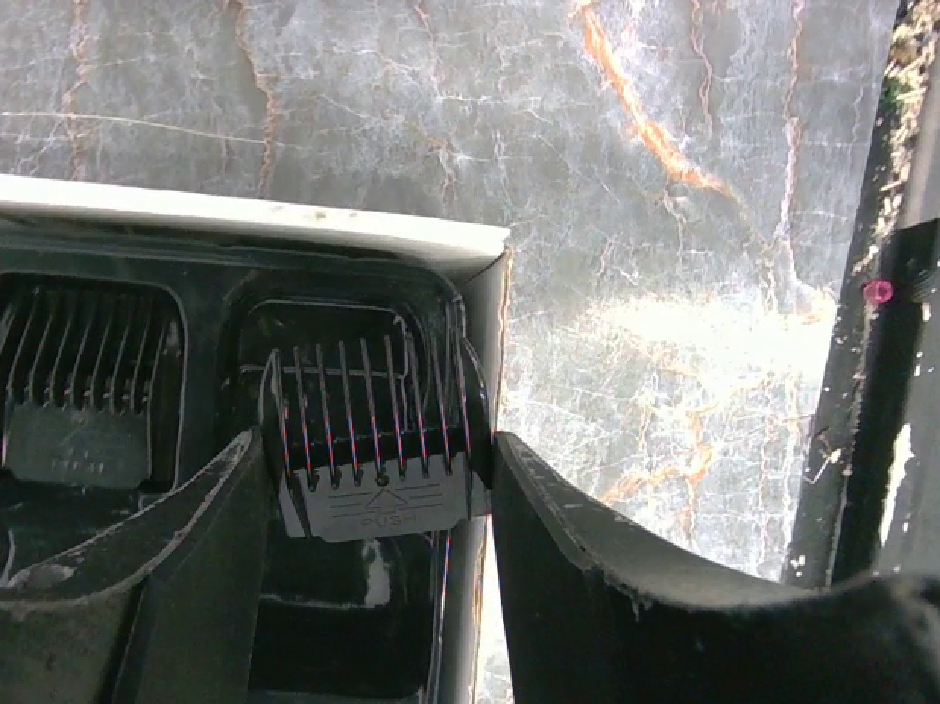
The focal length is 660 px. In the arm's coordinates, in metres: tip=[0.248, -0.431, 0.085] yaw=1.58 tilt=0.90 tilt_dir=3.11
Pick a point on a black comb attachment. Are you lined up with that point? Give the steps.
Black comb attachment: pixel (383, 448)
Where the gripper would land if lowered vertically: (383, 447)
Offset right in the image ≈ 0.000 m
Offset up in the image ≈ 0.000 m
Image right, in the arm's axes = (cos(yaw), sin(yaw)) = (cos(1.58), sin(1.58)) = (-0.009, 1.000)
Image up, in the arm's axes = (-sin(yaw), cos(yaw)) = (-1.000, -0.009)
Move = offset right × image right + offset up × image up = 0.000 × (-0.009, 1.000) + 0.000 × (-1.000, -0.009) = (0.000, 0.000) m
Goal = tip + move = (0.248, -0.431) + (0.000, 0.000) = (0.248, -0.431) m
Length of the move = √(0.000² + 0.000²) = 0.000 m
Lined up (within 0.02 m)? 0.000 < 0.02, so yes
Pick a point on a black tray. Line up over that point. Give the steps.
Black tray: pixel (193, 258)
Where the gripper would land if lowered vertically: (383, 447)
Offset right in the image ≈ -0.045 m
Offset up in the image ≈ 0.044 m
Image right, in the arm's axes = (cos(yaw), sin(yaw)) = (cos(1.58), sin(1.58)) = (-0.009, 1.000)
Image up, in the arm's axes = (-sin(yaw), cos(yaw)) = (-1.000, -0.009)
Move = offset right × image right + offset up × image up = -0.045 × (-0.009, 1.000) + 0.044 × (-1.000, -0.009) = (-0.044, -0.045) m
Goal = tip + move = (0.248, -0.431) + (-0.044, -0.045) = (0.204, -0.476) m
Length of the move = √((-0.044)² + (-0.045)²) = 0.063 m
Lined up already (within 0.02 m)? 0.063 ≥ 0.02, so no
